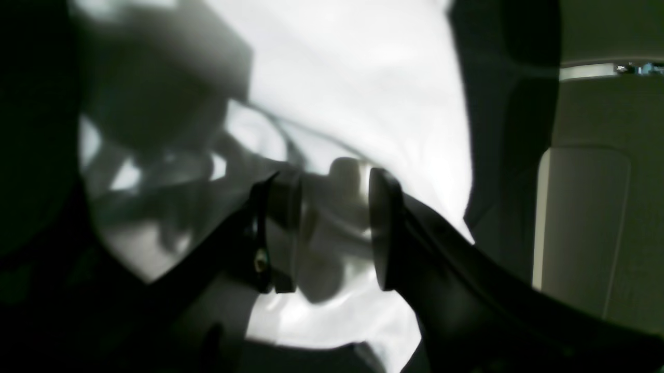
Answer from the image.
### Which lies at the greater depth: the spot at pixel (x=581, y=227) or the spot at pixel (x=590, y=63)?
The spot at pixel (x=581, y=227).

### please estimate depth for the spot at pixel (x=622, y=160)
About 42.3 centimeters.

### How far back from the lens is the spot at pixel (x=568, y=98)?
About 44.4 centimeters.

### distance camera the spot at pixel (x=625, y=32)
About 37.2 centimeters.

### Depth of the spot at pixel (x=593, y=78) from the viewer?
About 41.5 centimeters.

